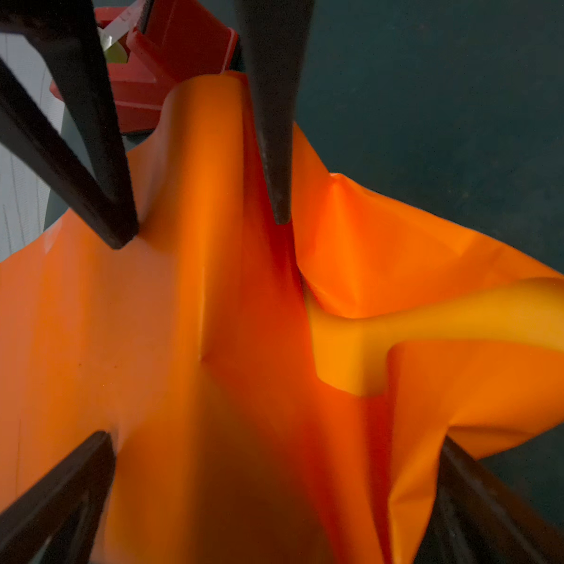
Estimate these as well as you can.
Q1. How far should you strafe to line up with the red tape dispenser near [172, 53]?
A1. 5.8 cm to the left

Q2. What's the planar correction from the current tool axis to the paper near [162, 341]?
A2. 2.8 cm to the left, 3.5 cm up

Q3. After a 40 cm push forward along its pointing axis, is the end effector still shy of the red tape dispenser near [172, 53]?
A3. no

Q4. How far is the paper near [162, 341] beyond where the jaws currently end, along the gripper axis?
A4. 0.6 cm

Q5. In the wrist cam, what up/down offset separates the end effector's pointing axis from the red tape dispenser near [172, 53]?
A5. 11.4 cm up

